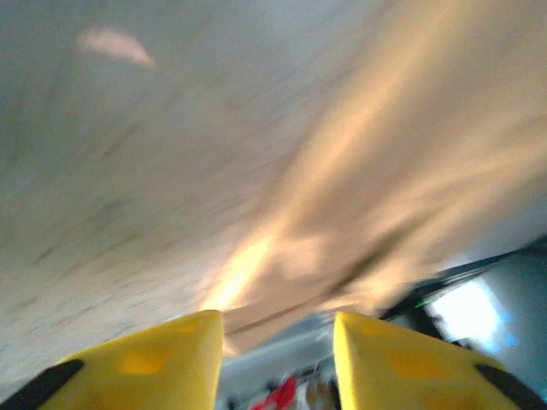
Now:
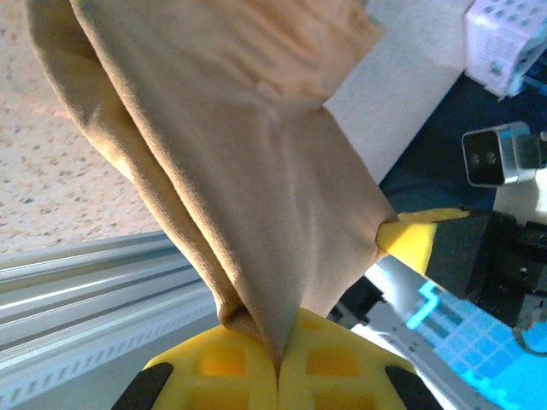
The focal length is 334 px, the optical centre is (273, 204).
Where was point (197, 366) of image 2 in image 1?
on the gripper
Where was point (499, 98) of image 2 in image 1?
out of view
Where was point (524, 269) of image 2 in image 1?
out of view
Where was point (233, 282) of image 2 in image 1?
moved
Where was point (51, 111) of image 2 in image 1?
[214, 256]
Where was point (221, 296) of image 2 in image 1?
moved
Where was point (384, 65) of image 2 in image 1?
out of view
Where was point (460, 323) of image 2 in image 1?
out of view
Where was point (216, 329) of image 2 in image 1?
on the gripper
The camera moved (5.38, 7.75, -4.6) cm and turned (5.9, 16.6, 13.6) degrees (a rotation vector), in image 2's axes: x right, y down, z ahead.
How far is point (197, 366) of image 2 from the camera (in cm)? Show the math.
Match in image 1: it moves with the camera, so can't triangulate
Depth by eye ≈ 6.5 cm
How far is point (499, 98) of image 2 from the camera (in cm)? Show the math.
Match in image 1: out of view, so can't triangulate
Depth by eye ≈ 61.2 cm
